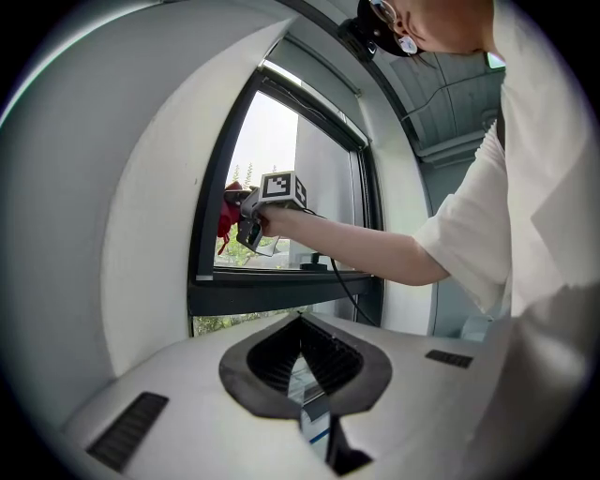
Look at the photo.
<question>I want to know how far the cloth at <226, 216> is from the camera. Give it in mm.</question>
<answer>Around 293 mm.</answer>
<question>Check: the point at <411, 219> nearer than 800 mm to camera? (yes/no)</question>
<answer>yes</answer>
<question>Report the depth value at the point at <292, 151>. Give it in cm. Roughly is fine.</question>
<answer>It's roughly 53 cm from the lens.</answer>
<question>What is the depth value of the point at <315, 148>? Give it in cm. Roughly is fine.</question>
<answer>Maybe 65 cm.</answer>
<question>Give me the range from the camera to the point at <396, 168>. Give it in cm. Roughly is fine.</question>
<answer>Close to 62 cm.</answer>
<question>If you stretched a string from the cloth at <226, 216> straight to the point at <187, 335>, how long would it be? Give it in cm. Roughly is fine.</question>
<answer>I'd say 24 cm.</answer>
